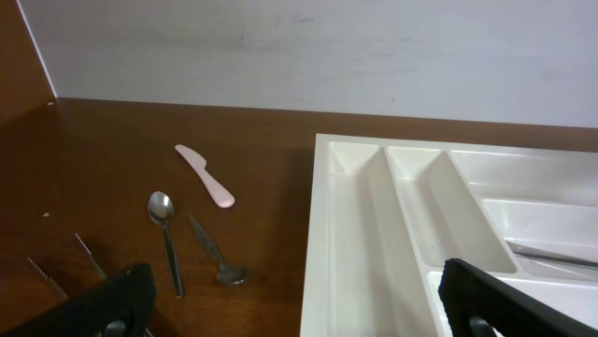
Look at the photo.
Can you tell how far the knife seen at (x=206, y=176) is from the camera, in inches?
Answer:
about 16.5 in
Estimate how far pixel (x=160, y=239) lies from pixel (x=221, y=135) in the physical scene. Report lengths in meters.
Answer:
about 0.244 m
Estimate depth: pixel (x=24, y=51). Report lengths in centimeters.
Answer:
about 57.6 cm
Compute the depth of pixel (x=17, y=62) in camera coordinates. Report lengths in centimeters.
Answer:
about 56.4 cm
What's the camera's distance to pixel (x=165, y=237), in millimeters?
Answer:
about 327 mm
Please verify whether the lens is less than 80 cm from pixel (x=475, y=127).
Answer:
yes
